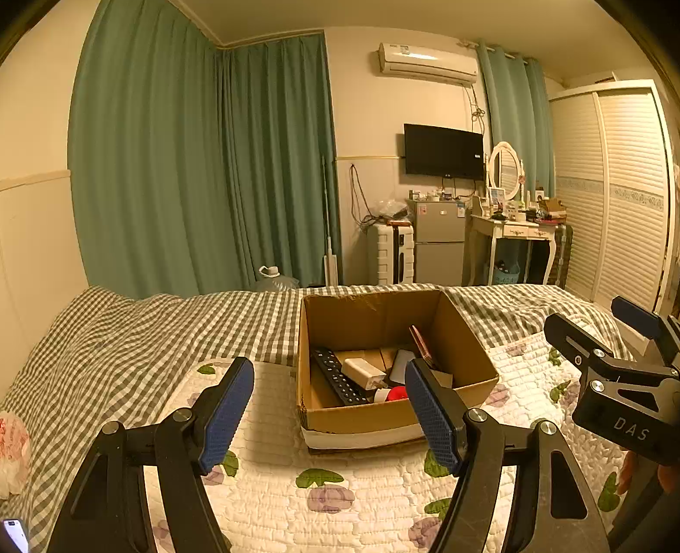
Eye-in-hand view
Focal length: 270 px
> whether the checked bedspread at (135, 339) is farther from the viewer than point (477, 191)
No
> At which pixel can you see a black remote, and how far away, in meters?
(338, 378), 0.355 m
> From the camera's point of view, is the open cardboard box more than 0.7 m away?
No
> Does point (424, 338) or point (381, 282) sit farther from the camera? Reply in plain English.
Seen from the camera, of point (424, 338) and point (381, 282) the further one is point (381, 282).
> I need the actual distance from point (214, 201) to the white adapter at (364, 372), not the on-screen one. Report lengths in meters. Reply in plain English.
Measured point to point, point (214, 201) and the white adapter at (364, 372) are 1.933 m apart.
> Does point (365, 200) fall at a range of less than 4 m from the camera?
Yes
